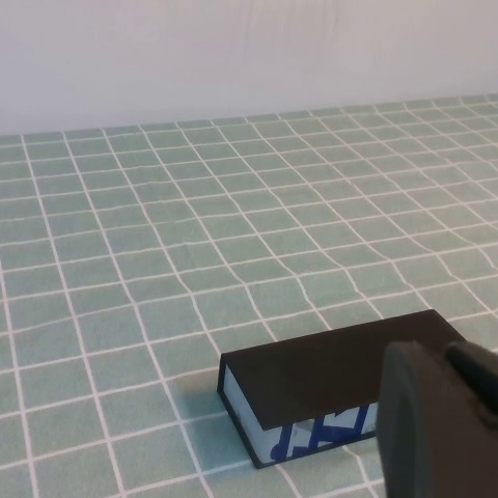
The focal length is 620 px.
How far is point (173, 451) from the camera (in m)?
0.396
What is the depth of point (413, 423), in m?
0.081
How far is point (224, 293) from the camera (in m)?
0.527
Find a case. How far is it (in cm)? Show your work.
Pixel: (323, 378)
Edge pixels: (332, 330), (357, 440)
Size in pixels = sqrt((357 - 332)^2 + (440 - 330)^2) = 113 px
Real size ≈ 7.4 cm
Distance from the camera = focal length * real size / size in pixels = 620 * 7.4 / 113 = 40.6 cm
